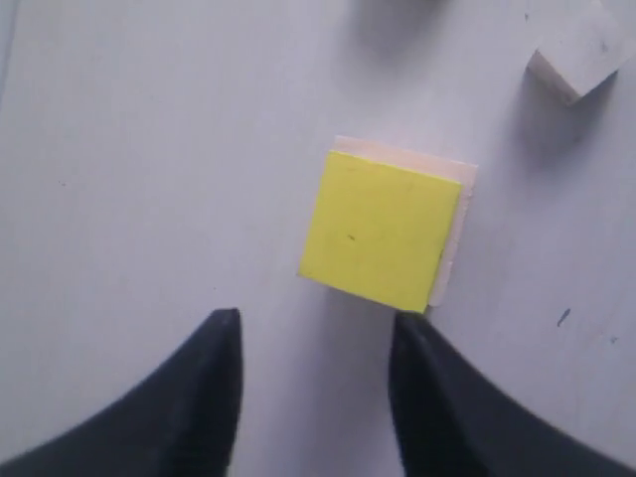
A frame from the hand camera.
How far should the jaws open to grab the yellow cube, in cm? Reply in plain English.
To grasp the yellow cube, the gripper must open about 5.7 cm.
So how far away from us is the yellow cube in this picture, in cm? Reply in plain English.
The camera sees the yellow cube at a depth of 21.0 cm.
